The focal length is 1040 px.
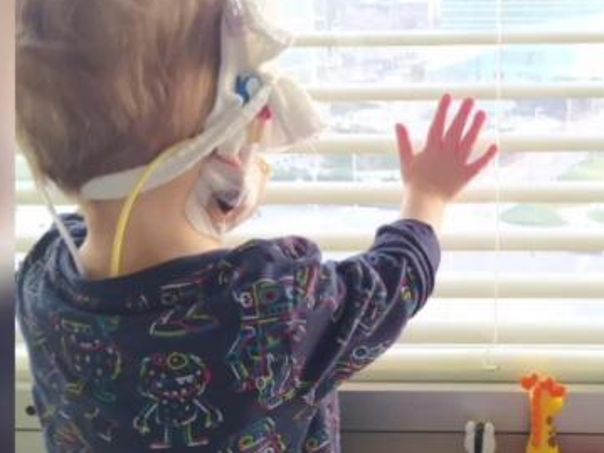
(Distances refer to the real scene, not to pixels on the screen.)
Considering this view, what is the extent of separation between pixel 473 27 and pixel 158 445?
526 mm

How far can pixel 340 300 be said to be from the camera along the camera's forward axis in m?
0.95

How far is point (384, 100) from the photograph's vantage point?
1.09m

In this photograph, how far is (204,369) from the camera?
2.85 feet

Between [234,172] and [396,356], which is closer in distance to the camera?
[234,172]

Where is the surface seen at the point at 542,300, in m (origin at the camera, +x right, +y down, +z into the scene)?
(0.27, 0.08, 1.13)

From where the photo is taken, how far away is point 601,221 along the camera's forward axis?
110 cm

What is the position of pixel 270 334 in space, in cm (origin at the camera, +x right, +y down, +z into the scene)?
(-3, 9, 88)

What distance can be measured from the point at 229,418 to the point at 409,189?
339mm

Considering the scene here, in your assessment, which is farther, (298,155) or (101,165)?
(298,155)

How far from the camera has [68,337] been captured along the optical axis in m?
0.90

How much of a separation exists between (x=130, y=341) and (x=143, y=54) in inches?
9.4

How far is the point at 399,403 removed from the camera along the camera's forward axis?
1.16m

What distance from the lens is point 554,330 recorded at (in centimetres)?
113

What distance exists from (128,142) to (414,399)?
460 millimetres

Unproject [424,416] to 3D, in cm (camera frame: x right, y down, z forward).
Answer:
(14, 21, 116)

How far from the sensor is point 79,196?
0.92 m

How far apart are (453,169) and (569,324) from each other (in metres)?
0.22

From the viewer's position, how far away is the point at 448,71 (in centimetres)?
109

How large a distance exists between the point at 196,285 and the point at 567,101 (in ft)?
1.49
